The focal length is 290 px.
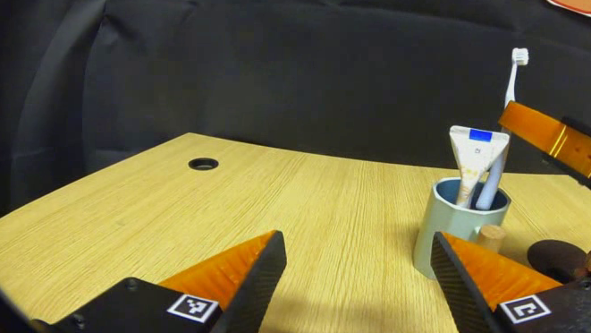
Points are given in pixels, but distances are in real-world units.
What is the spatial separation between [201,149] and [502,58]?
0.656 metres

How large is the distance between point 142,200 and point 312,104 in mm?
378

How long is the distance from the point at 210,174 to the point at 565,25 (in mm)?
773

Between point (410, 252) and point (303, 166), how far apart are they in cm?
29.8

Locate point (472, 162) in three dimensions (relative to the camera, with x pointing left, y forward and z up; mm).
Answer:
(-150, 211, -1)

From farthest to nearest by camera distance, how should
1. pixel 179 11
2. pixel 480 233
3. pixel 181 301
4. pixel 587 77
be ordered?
pixel 179 11
pixel 587 77
pixel 480 233
pixel 181 301

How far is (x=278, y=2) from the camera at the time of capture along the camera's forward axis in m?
0.471

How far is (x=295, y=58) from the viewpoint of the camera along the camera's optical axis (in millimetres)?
515

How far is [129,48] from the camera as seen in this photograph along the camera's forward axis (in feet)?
1.899

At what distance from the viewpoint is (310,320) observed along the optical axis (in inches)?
9.81

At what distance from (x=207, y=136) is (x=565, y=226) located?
0.787 metres

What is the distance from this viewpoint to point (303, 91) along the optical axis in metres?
0.544

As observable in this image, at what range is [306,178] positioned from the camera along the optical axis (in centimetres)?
52.9

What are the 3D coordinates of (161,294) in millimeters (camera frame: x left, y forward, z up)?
(51, 86, -55)

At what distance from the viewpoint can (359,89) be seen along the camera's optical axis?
0.504 m

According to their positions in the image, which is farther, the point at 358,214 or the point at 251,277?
the point at 358,214

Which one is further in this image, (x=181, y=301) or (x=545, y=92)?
(x=545, y=92)

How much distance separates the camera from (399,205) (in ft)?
1.451

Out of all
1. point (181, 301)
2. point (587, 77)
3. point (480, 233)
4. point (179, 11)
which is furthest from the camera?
point (179, 11)

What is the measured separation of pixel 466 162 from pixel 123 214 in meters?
0.457

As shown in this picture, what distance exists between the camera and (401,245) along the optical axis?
0.352m

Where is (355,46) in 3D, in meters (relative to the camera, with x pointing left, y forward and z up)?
(-0.104, 0.466, 0.246)
